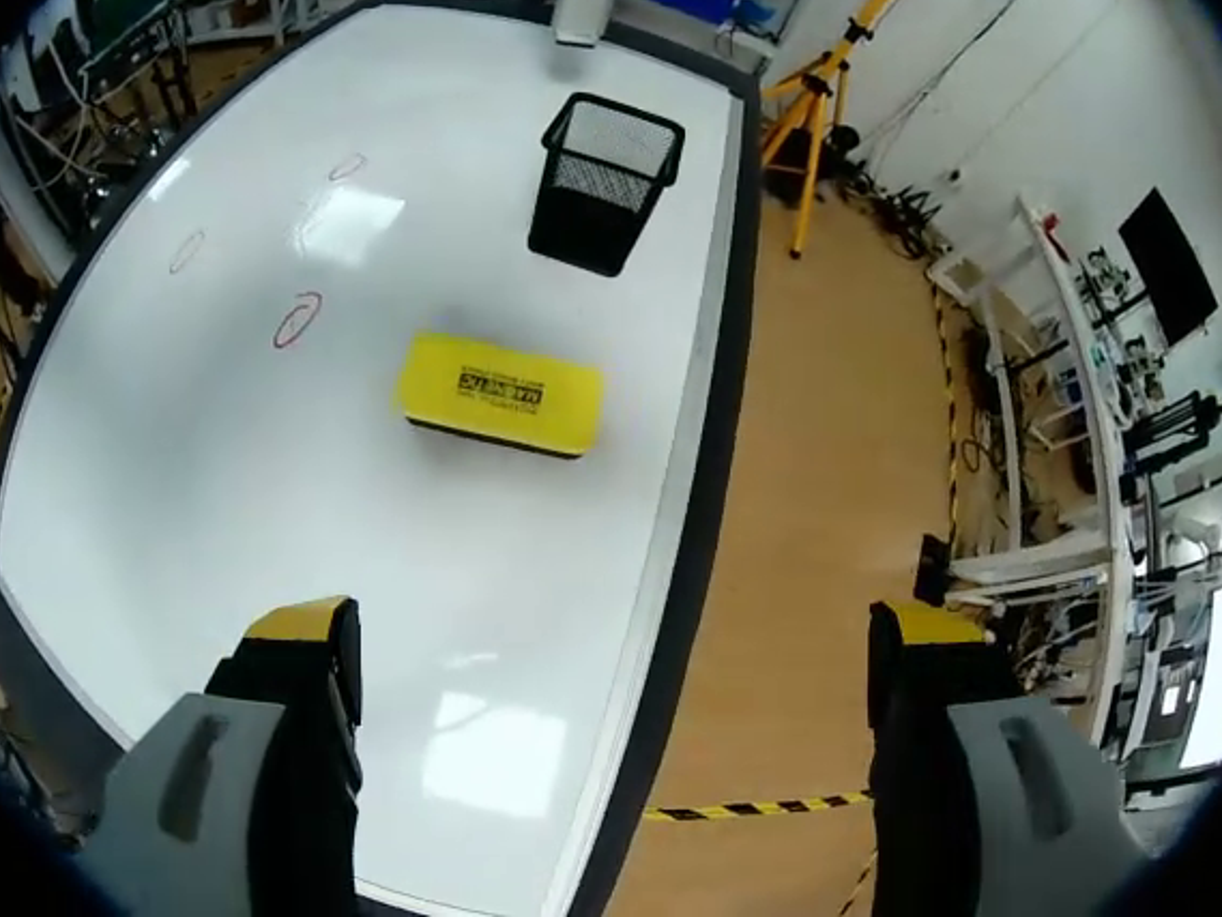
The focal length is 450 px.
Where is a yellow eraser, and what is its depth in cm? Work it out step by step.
Location: (462, 385)
Endpoints: (403, 373), (598, 417)
Size in the image = √((598 - 403)² + (417 - 373)²) = 200 px
Physical size ≈ 11.0 cm
Distance from the camera = focal length × physical size / size in the image = 450 × 11.0 / 200 = 24.8 cm
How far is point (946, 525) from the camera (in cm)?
136.2
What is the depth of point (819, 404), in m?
1.354
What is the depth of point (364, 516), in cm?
21.6
